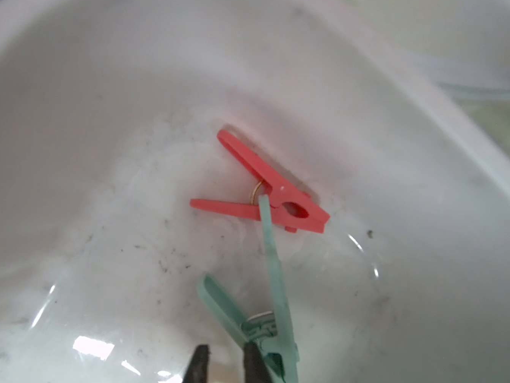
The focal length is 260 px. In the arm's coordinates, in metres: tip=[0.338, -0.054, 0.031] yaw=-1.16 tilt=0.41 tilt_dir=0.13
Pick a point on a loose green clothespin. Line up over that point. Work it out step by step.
Loose green clothespin: at (281, 294)
Spot straight below the gripper: (224, 331)
Gap right in the image ~ 0.023 m
Gap up in the image ~ 0.020 m
Image right, in the arm's axes = (cos(yaw), sin(yaw)) = (cos(-1.16), sin(-1.16)) = (0.399, -0.917)
Image up, in the arm's axes = (-sin(yaw), cos(yaw)) = (0.917, 0.399)
Move = gap right * image right + gap up * image up = 0.023 * (0.399, -0.917) + 0.020 * (0.917, 0.399) = (0.028, -0.013) m
New position = tip + move = (0.338, -0.054) + (0.028, -0.013) = (0.366, -0.067) m
Distance to move = sqrt(0.028**2 + (-0.013)**2) = 0.031 m
Lined up before moving (within 0.02 m)? 0.031 >= 0.02, so no
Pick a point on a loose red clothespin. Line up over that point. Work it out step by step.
Loose red clothespin: at (283, 192)
Spot straight below the gripper: (224, 331)
Gap right in the image ~ 0.023 m
Gap up in the image ~ 0.059 m
Image right, in the arm's axes = (cos(yaw), sin(yaw)) = (cos(-1.16), sin(-1.16)) = (0.399, -0.917)
Image up, in the arm's axes = (-sin(yaw), cos(yaw)) = (0.917, 0.399)
Move = gap right * image right + gap up * image up = 0.023 * (0.399, -0.917) + 0.059 * (0.917, 0.399) = (0.063, 0.002) m
New position = tip + move = (0.338, -0.054) + (0.063, 0.002) = (0.401, -0.052) m
Distance to move = sqrt(0.063**2 + 0.002**2) = 0.063 m
Lined up before moving (within 0.02 m)? 0.063 >= 0.02, so no
